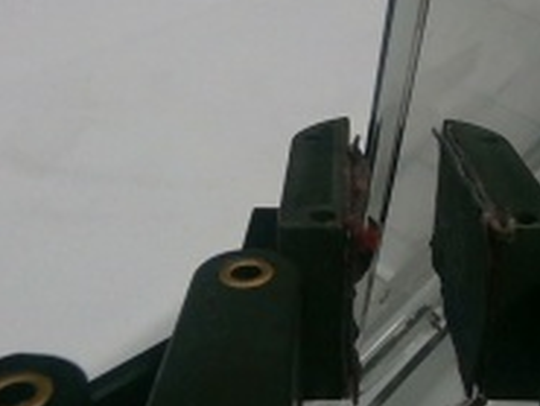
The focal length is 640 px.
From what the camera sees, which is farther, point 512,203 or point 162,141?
point 162,141

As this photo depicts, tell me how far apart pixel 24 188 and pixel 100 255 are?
1.89 inches

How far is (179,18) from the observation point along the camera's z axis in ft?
1.109

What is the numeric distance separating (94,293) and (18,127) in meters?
0.098

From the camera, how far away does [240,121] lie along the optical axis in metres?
0.275

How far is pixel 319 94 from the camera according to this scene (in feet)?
0.947

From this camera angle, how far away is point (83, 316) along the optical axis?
8.06 inches

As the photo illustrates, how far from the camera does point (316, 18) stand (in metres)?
0.340

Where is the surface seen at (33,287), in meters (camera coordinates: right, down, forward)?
(-0.074, 0.026, 0.213)

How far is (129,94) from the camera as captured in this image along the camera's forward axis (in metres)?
0.289

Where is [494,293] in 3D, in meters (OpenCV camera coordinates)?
(0.027, 0.011, 0.073)

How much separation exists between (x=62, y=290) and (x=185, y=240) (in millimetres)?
42

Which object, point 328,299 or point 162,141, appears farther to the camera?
point 162,141

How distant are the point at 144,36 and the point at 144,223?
13.1 centimetres

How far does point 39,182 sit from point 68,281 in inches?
2.05

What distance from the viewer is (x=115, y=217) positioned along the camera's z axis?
23.4 cm

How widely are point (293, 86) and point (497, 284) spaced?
231 millimetres

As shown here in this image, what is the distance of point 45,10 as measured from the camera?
34.3cm

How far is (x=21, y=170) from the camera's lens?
253 mm

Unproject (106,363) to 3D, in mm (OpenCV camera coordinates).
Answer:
(-46, 46, 192)
